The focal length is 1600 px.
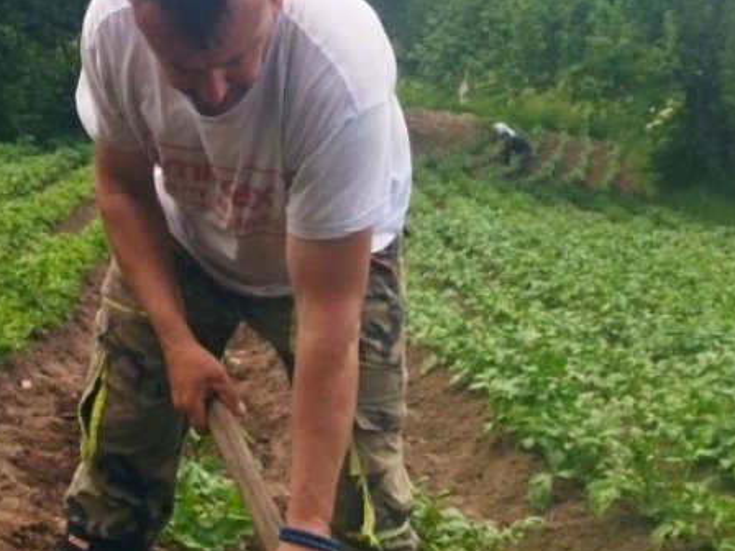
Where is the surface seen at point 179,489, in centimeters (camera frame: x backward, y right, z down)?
(-512, -60, 69)

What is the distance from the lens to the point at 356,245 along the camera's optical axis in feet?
10.5

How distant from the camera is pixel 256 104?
3230mm

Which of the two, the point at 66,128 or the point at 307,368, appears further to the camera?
the point at 66,128

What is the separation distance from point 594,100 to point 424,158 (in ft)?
15.8

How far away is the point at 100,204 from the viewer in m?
3.75

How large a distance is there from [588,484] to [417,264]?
399 inches

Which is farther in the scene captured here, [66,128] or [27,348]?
[66,128]

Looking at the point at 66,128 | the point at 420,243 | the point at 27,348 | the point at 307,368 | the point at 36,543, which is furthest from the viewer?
the point at 66,128

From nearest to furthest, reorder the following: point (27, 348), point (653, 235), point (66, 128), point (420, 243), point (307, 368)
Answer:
point (307, 368) < point (27, 348) < point (420, 243) < point (653, 235) < point (66, 128)

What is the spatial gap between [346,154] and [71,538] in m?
1.33

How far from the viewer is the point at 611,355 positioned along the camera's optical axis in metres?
9.89

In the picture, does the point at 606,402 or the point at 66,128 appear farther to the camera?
the point at 66,128

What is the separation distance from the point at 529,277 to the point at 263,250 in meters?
11.7

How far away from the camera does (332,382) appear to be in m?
3.25

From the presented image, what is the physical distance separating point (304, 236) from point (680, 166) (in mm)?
32828

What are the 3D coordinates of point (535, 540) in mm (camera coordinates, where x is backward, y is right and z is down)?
(-6438, 651, 1040)

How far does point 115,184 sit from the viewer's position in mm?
3662

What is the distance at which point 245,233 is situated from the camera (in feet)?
11.7

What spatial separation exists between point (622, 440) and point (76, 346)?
439 centimetres

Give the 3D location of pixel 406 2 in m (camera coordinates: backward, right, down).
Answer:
(-61.14, 1.42, -10.35)

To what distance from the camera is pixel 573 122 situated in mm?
43216

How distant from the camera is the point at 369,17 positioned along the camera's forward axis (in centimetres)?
336
